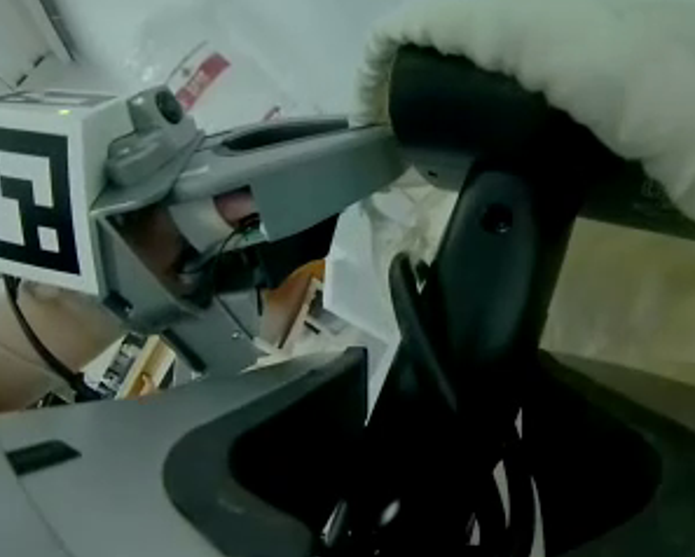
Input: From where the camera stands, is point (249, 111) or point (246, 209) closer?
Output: Point (246, 209)
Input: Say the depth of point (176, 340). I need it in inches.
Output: 7 inches
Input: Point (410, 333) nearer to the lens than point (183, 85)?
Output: Yes
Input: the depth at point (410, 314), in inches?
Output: 4 inches
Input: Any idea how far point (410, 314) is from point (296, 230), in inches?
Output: 3 inches
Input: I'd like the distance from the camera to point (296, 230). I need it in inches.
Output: 6 inches
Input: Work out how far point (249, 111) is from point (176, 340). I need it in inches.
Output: 38 inches
